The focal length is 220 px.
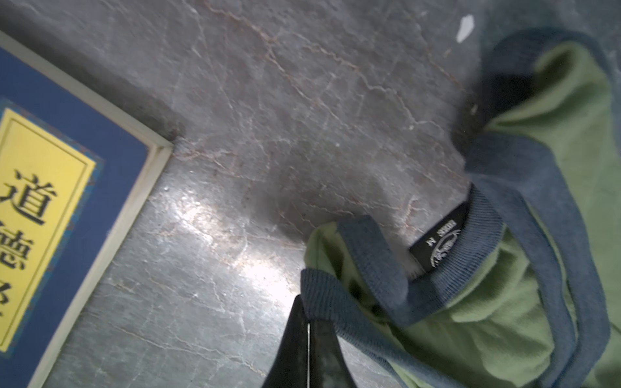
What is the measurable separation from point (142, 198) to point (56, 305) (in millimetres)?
52

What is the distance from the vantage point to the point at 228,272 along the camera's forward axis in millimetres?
115

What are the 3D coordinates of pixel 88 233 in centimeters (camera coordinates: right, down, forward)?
(-8.5, 1.4, 8.4)

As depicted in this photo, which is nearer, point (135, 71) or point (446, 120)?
point (135, 71)

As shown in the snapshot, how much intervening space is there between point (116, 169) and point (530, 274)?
8.35 inches

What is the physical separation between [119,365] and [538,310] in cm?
24.9

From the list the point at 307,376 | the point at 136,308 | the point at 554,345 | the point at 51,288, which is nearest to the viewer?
the point at 307,376

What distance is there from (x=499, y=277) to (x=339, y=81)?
135mm

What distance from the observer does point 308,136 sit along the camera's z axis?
0.10 meters

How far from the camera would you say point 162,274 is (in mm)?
110

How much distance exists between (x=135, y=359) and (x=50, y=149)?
110mm

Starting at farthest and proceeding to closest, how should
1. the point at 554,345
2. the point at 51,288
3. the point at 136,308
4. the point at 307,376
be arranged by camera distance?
the point at 554,345, the point at 136,308, the point at 51,288, the point at 307,376

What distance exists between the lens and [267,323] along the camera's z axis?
5.00 inches

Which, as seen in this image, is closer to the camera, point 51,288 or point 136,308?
point 51,288

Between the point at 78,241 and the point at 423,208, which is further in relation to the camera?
the point at 423,208

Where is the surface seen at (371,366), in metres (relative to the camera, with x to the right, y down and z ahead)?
(0.040, 0.106, 0.147)

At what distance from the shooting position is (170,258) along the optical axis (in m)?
0.11

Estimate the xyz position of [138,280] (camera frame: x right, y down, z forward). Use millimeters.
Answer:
(-85, 40, 109)

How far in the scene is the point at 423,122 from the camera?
4.18 inches

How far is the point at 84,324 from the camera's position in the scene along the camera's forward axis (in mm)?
112

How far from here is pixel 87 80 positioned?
0.08 m

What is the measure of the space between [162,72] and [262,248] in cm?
8.4

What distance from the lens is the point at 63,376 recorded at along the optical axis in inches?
4.68
